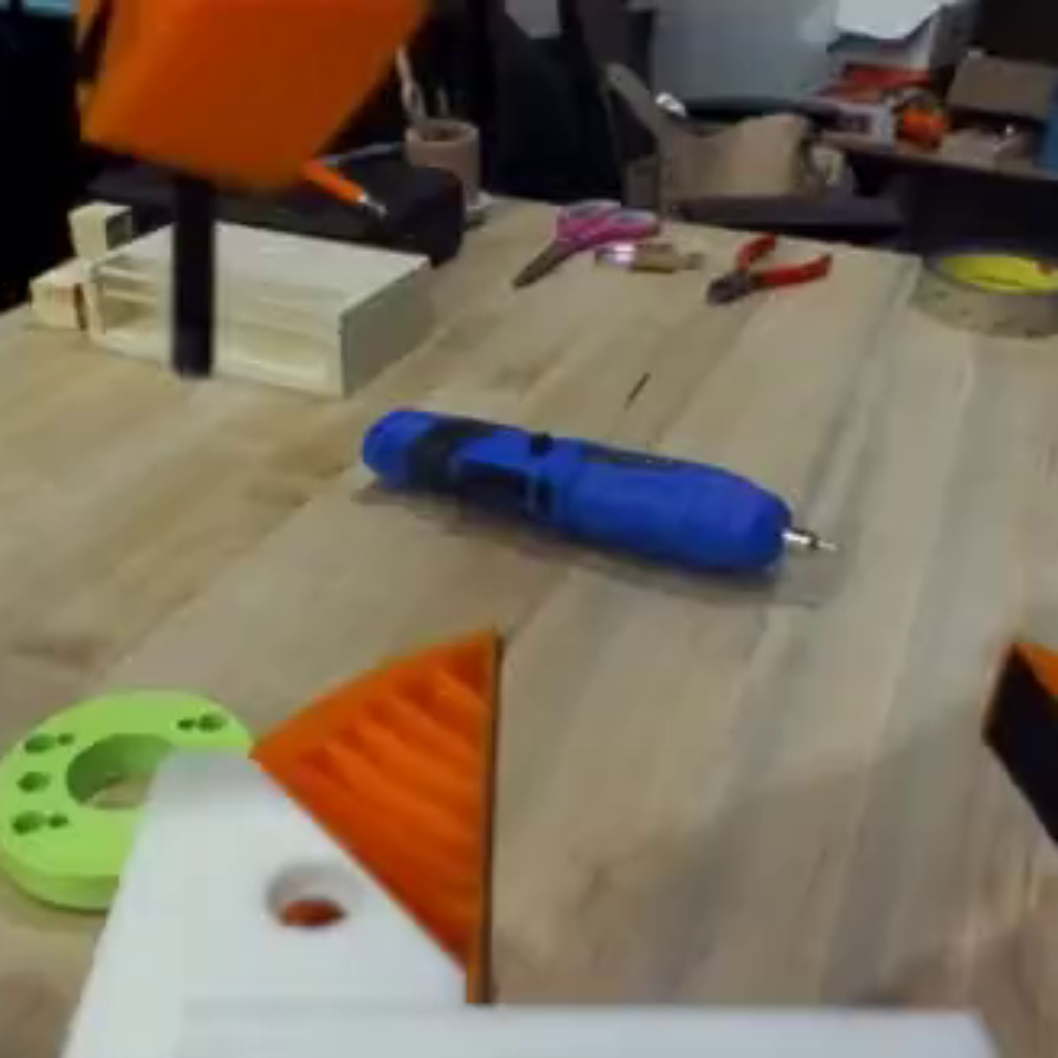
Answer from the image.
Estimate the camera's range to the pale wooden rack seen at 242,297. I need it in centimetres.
69.6
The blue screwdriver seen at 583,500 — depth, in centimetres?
52.2
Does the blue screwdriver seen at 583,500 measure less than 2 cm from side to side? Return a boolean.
False
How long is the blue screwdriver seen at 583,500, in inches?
8.9
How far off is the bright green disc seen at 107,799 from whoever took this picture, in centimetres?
39.8
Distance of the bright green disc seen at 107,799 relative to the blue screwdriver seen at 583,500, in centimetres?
24.2
